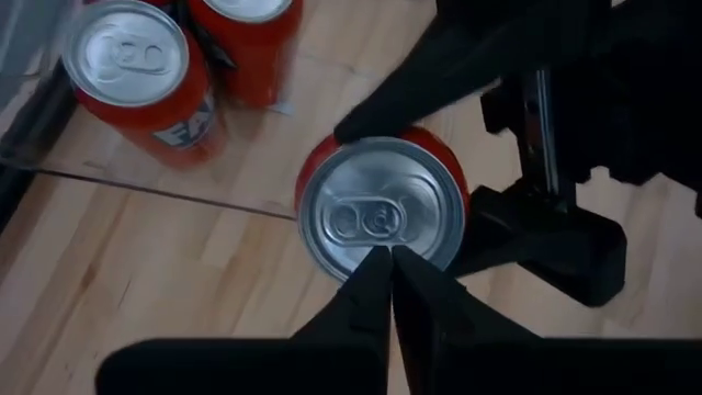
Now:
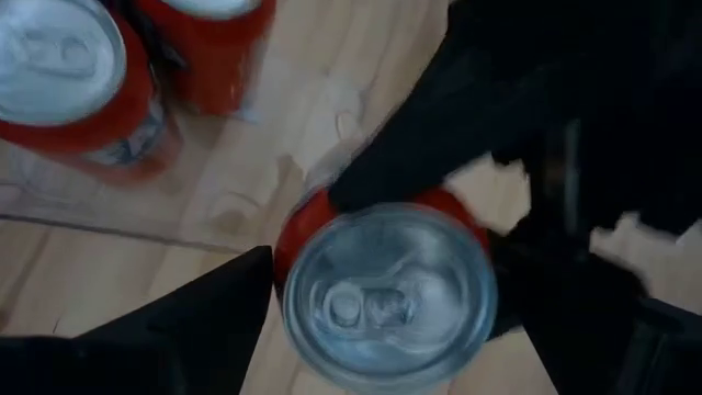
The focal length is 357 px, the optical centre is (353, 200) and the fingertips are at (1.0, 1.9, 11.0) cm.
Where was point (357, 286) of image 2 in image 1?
[355, 201]
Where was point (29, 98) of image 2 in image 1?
[122, 88]
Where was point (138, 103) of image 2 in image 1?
[196, 92]
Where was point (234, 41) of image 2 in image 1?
[269, 41]
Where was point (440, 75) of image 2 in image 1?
[429, 42]
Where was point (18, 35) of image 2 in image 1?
[117, 45]
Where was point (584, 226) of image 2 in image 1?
[564, 185]
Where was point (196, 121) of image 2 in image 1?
[240, 117]
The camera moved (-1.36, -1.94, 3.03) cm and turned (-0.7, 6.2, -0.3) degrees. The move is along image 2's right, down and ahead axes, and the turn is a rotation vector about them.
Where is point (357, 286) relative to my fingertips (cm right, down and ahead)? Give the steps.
Same point in image 1: (355, 201)
Lens distortion: small
Corrected for the turn = (355, 201) rotated by (0.7, -6.2, 0.3) degrees = (316, 197)
Parallax in y = 197 - 286 = -89 px
Pixels from centre = 197 - 200 = -3 px
Depth = (focal length * move down - pixels from centre * move ahead) / parallax = (357 * (-1.94) - (-3) * 3.03) / (-89) = (-692.58 - (-9.09)) / (-89) = -683.49 / (-89) = 7.7 cm
Right of the camera = (x - centre x) * depth / focal length = (357 - 353) * 7.7 / 357 = 0.1 cm
Down from the camera = (y - centre y) * depth / focal length = (286 - 200) * 7.7 / 357 = 1.9 cm
Offset = (right, down, depth) - fingertips = (0.1, 1.9, 7.7) - (1.0, 1.9, 11.0) = (-0.9, 0.0, -3.3) cm
Would closing now pinch that exact spot? maybe
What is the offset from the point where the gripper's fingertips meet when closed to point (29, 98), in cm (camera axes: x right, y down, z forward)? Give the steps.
Same point in image 1: (122, 88)
Lens distortion: small
Corrected for the turn = (122, 88) rotated by (0.7, -6.2, 0.3) degrees = (62, 72)
Parallax in x = 62 - 29 = 33 px
Pixels from centre = 62 - 353 = -291 px
Depth = (focal length * move right - pixels from centre * move ahead) / parallax = (357 * (-1.36) - (-291) * 3.03) / 33 = (-485.52 - (-881.73)) / 33 = 396.21 / 33 = 12.0 cm
Right of the camera: about -11.1 cm
Down from the camera: about -3.5 cm
Offset = (right, down, depth) - fingertips = (-11.1, -3.5, 12.0) - (1.0, 1.9, 11.0) = (-12.1, -5.4, 1.0) cm
Would closing now pinch that exact spot? no
